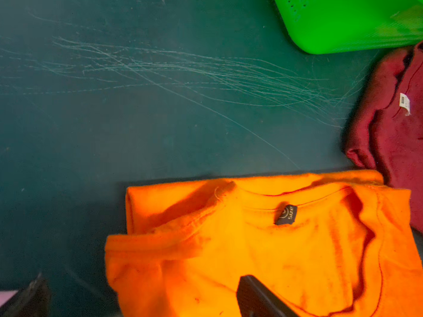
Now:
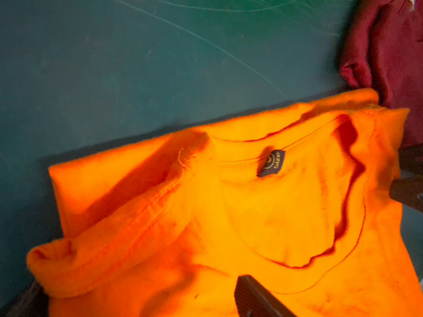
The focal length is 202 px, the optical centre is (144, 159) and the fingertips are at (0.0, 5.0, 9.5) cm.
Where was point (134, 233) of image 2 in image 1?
[181, 237]
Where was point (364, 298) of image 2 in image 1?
out of view
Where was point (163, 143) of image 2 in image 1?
[202, 184]
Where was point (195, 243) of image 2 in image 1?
[221, 263]
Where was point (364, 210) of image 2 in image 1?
[382, 276]
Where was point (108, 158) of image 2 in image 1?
[165, 188]
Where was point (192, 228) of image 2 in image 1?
[222, 249]
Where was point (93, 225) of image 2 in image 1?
[151, 230]
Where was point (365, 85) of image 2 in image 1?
[369, 167]
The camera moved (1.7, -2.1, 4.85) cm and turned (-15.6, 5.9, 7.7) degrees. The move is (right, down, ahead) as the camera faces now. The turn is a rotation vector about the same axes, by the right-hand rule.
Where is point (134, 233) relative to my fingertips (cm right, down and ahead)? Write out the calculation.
In image 1: (181, 237)
Lens distortion: small
With the camera's turn undone = (181, 237) rotated by (15.6, -5.9, -7.7) degrees = (164, 174)
Parallax in y = 174 - 233 = -59 px
Pixels from centre = 174 - 159 = 15 px
Depth = (focal length * move down - pixels from centre * move ahead) / parallax = (202 * (-2.1) - 15 * 4.85) / (-59) = (-424.2 - 72.75) / (-59) = -496.95 / (-59) = 8.4 cm
Right of the camera ~ -0.4 cm
Down from the camera ~ 2.9 cm
From the fingertips = (right, down, depth) - fingertips = (-0.4, 2.9, 8.4) - (0.0, 5.0, 9.5) = (-0.4, -2.1, -1.1) cm
Between the fingers? no
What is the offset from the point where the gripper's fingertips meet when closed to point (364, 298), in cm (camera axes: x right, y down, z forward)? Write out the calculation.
In image 1: out of view, so can't triangulate
Estimated depth ~ 17.1 cm
Right of the camera ~ 18.8 cm
Down from the camera ~ 11.0 cm
From the fingertips = (right, down, depth) - fingertips = (18.8, 11.0, 17.1) - (0.0, 5.0, 9.5) = (18.8, 6.0, 7.6) cm
Between the fingers? no
